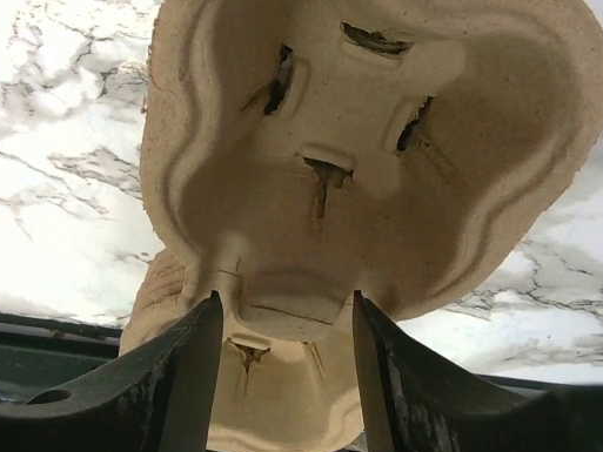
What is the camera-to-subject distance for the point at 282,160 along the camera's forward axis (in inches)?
6.27

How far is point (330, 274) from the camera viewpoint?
0.14m

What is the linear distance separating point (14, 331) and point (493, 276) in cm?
28.7

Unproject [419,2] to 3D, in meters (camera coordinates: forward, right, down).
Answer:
(0.093, 0.023, -0.045)

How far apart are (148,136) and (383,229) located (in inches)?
3.23

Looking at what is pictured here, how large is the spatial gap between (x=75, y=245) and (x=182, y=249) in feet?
0.43

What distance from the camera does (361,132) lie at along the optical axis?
0.503 feet

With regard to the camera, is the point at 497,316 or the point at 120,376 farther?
the point at 497,316

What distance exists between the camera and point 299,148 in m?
0.16

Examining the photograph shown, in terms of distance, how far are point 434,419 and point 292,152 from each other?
0.12 meters

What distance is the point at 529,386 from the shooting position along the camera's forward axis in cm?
29.1

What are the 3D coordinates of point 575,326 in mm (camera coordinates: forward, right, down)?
(251, 152, 56)

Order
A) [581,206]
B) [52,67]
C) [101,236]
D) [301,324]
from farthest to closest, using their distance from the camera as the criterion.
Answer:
[101,236] > [581,206] > [52,67] > [301,324]

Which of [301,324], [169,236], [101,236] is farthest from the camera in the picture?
[101,236]

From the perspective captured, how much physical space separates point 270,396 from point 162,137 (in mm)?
149

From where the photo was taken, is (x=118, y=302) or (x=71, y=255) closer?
(x=71, y=255)

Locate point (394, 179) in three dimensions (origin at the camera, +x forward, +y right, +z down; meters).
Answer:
(0.163, 0.033, -0.016)

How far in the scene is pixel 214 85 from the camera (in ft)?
0.35

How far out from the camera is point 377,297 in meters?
0.15

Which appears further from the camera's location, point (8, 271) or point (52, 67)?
point (8, 271)

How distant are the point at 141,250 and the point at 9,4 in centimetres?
11.6

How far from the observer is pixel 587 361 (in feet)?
0.88

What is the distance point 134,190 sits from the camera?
0.690ft
